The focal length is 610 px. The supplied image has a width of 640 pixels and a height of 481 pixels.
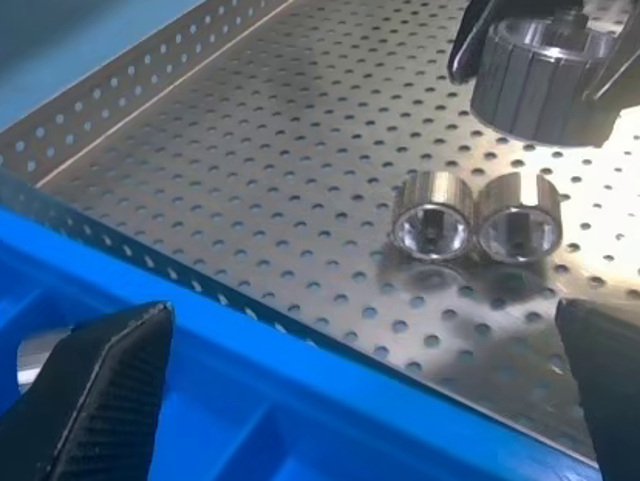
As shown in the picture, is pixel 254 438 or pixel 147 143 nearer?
pixel 254 438

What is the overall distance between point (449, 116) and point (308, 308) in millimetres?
155

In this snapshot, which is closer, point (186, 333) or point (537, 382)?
point (186, 333)

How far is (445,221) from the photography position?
0.273 meters

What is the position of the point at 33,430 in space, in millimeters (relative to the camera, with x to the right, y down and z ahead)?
(-32, 21, 64)

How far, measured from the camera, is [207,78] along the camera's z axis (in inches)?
16.50

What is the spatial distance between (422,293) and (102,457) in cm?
20.0

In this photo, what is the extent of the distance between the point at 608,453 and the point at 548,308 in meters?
0.164

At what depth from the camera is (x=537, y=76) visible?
0.473 ft

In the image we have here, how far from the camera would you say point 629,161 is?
0.301 m

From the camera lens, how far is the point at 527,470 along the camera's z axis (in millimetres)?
141

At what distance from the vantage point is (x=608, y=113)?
0.144m

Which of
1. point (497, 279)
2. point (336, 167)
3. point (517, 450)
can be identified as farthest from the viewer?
point (336, 167)

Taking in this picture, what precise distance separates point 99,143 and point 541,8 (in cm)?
28.7

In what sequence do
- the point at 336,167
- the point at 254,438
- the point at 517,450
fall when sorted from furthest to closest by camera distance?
1. the point at 336,167
2. the point at 254,438
3. the point at 517,450

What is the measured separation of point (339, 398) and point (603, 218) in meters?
0.176

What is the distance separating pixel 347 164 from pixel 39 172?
0.183 metres

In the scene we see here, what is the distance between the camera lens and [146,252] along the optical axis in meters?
0.248

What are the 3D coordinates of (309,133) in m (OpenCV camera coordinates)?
(-0.006, -0.062, 0.353)

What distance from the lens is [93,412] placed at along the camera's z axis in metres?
0.068

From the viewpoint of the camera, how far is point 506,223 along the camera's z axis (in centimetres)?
25.6

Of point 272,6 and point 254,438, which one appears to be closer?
point 254,438

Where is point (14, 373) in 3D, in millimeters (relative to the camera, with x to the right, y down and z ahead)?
(-119, 52, 227)
